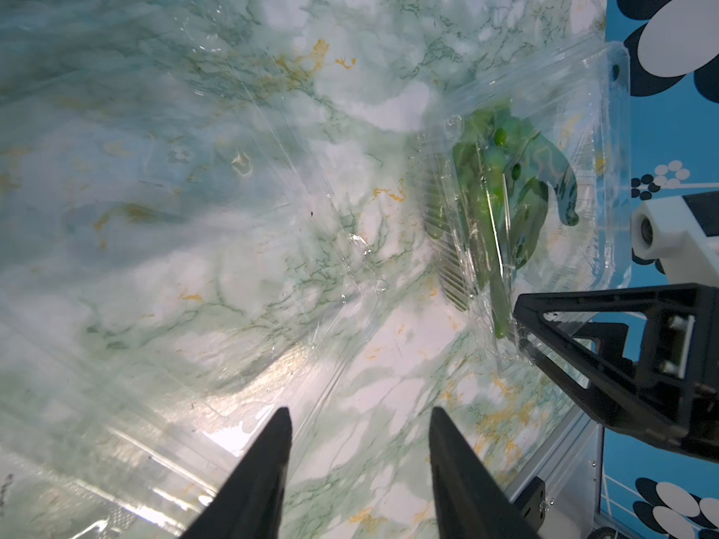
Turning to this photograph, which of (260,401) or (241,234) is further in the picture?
(260,401)

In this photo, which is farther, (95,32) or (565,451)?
(565,451)

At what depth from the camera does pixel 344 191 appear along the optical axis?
0.586 ft

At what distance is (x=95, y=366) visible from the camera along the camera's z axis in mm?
125

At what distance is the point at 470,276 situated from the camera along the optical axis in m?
0.239

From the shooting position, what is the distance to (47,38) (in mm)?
100

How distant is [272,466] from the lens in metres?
0.078

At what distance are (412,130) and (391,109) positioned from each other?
21mm

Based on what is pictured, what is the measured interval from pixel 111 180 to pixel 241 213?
2.01 inches

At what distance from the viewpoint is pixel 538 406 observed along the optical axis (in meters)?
0.386

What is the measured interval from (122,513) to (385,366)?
0.514ft

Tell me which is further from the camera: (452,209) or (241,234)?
(452,209)

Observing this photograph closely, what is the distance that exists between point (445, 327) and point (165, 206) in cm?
21.4

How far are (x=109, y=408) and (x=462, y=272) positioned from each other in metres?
0.227

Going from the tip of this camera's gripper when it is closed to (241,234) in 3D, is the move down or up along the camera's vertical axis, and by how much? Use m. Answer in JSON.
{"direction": "up", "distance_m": 0.063}

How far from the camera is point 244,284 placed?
15.4 cm

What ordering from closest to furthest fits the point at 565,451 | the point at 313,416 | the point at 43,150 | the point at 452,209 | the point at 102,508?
1. the point at 43,150
2. the point at 102,508
3. the point at 313,416
4. the point at 452,209
5. the point at 565,451

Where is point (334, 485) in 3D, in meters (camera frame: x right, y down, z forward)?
(-0.017, 0.137, 0.212)

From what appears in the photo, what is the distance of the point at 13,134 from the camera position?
0.099m

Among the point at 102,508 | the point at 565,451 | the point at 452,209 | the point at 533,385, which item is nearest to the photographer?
the point at 102,508

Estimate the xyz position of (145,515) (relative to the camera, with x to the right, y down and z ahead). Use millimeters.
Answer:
(-101, 109, 146)

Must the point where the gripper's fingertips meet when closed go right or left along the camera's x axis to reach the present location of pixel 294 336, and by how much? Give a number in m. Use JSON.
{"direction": "left", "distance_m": 0.035}

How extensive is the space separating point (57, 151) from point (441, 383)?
0.898ft

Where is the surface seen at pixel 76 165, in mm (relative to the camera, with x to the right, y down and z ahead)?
(-107, -37, 110)

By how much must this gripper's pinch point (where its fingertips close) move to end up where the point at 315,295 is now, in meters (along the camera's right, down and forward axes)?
(-0.024, -0.032, 0.081)

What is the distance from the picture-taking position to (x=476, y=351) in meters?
0.288

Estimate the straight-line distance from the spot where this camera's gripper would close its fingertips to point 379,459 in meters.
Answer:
0.163
